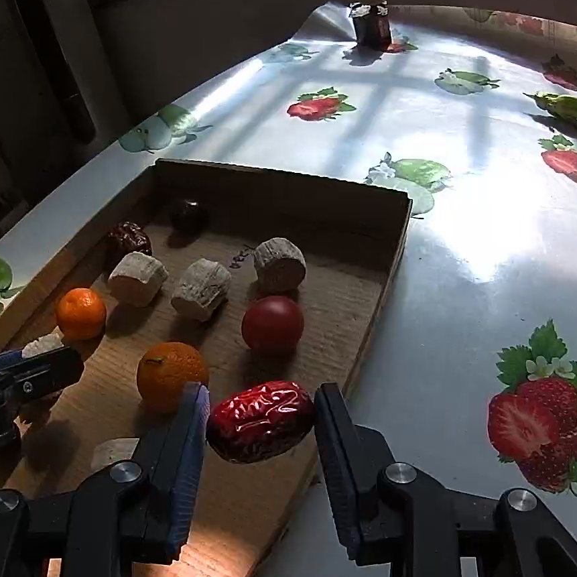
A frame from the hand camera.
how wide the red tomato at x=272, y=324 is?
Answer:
~3.0 cm
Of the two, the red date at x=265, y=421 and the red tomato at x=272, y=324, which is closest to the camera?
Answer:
the red date
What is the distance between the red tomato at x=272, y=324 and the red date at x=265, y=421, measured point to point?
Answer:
~8.9 cm
